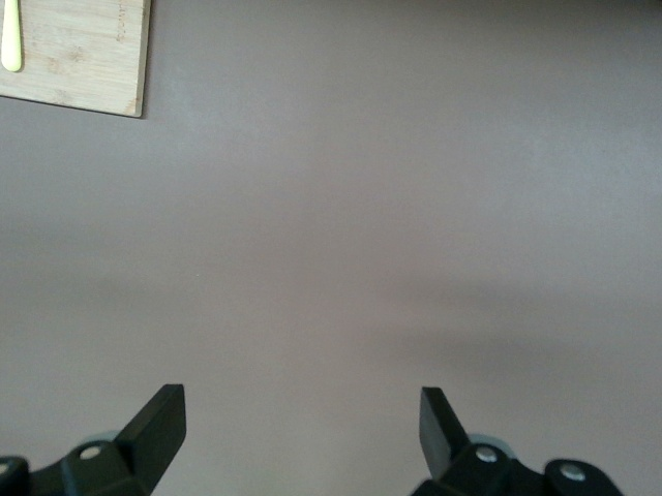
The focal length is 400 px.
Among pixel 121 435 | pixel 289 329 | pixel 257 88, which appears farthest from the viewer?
pixel 289 329

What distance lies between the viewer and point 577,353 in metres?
0.580

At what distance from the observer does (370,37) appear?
20.20 inches

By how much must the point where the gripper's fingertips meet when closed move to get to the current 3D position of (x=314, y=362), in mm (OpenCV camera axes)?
(-17, 107, 427)

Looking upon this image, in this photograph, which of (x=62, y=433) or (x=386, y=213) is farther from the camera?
(x=62, y=433)

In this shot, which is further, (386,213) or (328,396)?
(328,396)

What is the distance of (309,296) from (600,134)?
44.9cm

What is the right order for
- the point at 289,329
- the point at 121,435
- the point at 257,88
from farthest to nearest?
the point at 289,329 > the point at 257,88 > the point at 121,435

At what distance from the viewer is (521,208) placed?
54.6 centimetres

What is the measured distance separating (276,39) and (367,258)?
0.314m

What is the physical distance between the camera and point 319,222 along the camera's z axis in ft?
1.822

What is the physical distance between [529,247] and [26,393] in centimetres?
77.8

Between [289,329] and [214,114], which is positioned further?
[289,329]

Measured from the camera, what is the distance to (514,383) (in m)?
0.590

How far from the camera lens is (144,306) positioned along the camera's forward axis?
0.581m

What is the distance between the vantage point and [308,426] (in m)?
0.609

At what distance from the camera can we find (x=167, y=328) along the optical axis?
1.923 ft

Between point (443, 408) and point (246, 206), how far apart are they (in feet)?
1.530

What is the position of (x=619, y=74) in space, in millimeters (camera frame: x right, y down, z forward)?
(370, -227, 514)

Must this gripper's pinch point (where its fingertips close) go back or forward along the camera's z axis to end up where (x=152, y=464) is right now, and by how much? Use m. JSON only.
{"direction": "back", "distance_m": 0.040}

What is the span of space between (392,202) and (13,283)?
1.837 feet

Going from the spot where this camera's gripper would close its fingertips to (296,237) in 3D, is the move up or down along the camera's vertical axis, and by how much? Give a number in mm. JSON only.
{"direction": "up", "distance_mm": 77}

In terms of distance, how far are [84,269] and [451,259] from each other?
20.68 inches

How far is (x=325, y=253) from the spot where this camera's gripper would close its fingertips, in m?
0.402

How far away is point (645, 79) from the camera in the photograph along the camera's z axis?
0.514m

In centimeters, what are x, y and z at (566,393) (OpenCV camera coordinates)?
(34.7, 21.4, 59.1)

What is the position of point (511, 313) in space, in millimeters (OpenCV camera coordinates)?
(255, 92, 572)
